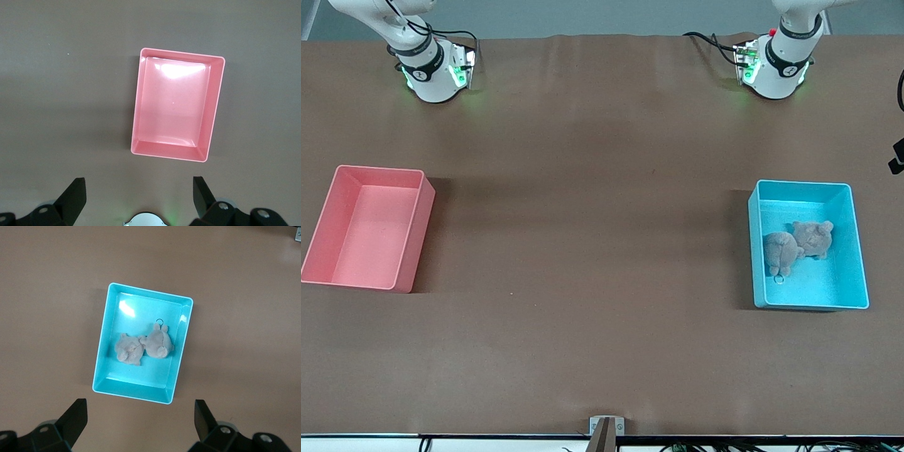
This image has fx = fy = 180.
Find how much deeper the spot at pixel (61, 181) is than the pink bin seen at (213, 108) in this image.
Approximately 15.6 centimeters.
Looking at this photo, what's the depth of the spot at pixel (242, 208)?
Approximately 70.5 centimeters.
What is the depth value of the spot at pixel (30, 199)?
Approximately 72.5 centimeters.
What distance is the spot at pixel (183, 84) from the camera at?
Approximately 62.4 centimeters.
